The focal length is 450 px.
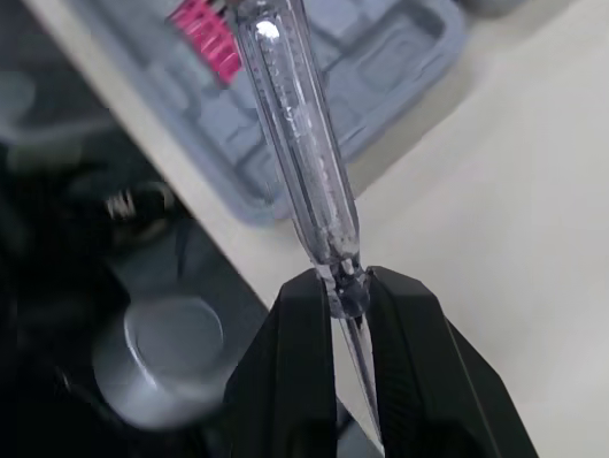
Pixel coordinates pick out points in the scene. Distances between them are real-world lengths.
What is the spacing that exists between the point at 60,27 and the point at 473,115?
0.735ft

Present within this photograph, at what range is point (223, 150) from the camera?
8.04 inches

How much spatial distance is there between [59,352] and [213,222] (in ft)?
0.496

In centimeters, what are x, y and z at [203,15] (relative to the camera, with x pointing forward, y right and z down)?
(20.5, -4.5, -9.6)

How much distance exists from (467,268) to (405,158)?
0.052m

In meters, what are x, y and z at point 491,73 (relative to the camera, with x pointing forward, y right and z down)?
(0.179, 0.075, -0.063)

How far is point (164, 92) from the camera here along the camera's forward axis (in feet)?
0.701

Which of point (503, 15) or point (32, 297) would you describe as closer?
point (503, 15)

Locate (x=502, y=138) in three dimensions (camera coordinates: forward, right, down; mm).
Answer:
(177, 79, -36)

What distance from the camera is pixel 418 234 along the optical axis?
0.184 m

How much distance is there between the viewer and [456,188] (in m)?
0.180

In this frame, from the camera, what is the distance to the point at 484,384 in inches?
2.49

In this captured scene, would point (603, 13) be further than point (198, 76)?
No

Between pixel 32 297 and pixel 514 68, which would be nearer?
pixel 514 68

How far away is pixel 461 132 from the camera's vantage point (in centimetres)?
18.1

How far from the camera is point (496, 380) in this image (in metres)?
0.065

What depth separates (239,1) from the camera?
8.6 centimetres

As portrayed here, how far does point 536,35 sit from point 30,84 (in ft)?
1.218

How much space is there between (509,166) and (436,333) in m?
0.129

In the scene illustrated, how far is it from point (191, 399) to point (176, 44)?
205 mm

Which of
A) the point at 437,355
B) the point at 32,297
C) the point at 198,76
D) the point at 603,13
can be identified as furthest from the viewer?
the point at 32,297

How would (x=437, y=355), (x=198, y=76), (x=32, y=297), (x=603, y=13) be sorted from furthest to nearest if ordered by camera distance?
1. (x=32, y=297)
2. (x=198, y=76)
3. (x=603, y=13)
4. (x=437, y=355)

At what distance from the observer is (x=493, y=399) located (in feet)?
0.202
